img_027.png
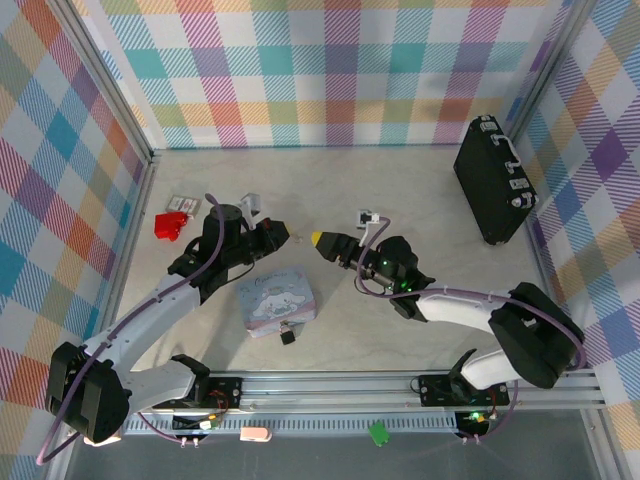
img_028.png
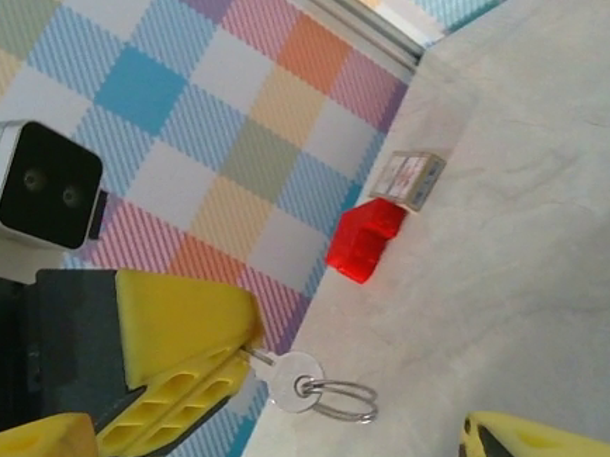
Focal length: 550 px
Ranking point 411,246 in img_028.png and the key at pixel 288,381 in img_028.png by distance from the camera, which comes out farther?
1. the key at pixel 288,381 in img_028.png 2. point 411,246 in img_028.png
2.
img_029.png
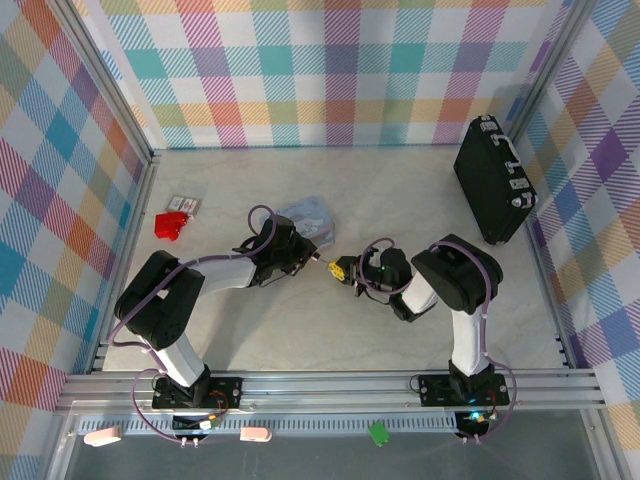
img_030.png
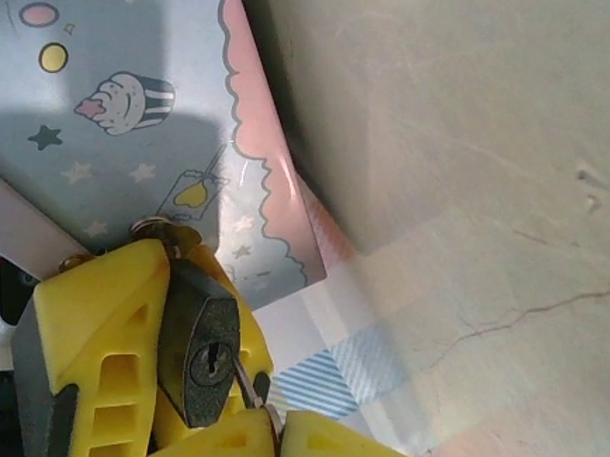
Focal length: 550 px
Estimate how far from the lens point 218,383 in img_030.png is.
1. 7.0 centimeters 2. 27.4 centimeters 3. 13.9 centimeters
3.
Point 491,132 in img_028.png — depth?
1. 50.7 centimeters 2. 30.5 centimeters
1.
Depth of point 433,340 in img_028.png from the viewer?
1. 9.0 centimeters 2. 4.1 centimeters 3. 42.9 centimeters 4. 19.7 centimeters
3.
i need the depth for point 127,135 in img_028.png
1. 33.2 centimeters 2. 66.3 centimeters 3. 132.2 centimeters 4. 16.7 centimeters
2.
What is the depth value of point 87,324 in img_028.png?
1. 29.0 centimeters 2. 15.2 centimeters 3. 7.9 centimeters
2.
